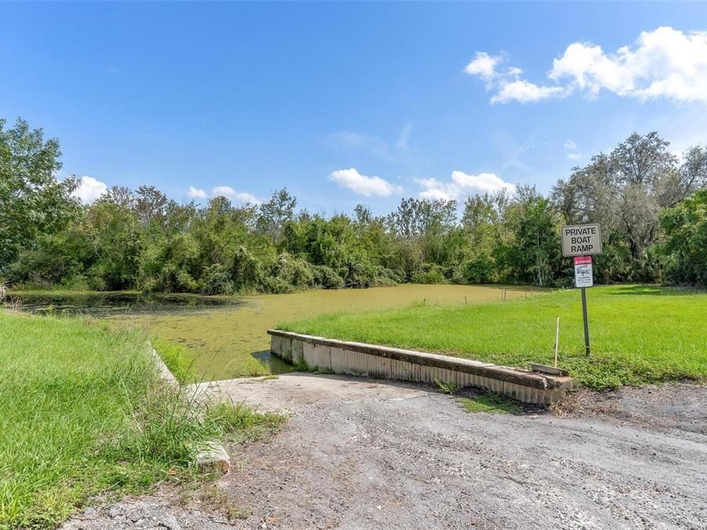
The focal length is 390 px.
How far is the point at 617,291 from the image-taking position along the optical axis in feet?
50.8

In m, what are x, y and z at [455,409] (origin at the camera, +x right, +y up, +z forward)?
(1.10, -1.56, 4.26)

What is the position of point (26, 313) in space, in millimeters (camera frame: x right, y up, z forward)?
(-9407, -1402, 11281)

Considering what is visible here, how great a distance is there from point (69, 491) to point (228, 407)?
161 cm

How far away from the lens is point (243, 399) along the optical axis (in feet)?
15.8

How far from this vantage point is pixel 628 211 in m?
23.5

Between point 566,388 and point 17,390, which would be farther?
point 566,388

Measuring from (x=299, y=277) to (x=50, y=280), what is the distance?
16.8 metres

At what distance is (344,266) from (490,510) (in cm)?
2829

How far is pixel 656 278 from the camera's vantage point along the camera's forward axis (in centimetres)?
2259

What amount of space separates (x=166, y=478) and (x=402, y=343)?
4636 mm

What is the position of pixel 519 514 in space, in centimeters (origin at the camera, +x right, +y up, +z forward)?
(97, -145, 230)

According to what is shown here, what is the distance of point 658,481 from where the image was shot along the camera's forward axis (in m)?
2.63

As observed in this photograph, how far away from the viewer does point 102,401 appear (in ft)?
11.1

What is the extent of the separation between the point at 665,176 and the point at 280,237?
30.5 m

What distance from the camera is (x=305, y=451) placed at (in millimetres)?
3156

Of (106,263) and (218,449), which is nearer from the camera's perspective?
(218,449)

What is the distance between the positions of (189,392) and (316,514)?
2.52 meters

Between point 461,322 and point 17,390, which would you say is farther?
point 461,322

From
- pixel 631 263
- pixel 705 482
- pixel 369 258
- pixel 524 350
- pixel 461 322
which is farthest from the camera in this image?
pixel 369 258

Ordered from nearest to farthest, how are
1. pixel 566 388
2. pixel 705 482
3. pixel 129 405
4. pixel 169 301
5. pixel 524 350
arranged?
1. pixel 705 482
2. pixel 129 405
3. pixel 566 388
4. pixel 524 350
5. pixel 169 301

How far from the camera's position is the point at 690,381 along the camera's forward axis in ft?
14.6

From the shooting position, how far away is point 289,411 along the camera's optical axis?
13.8 feet
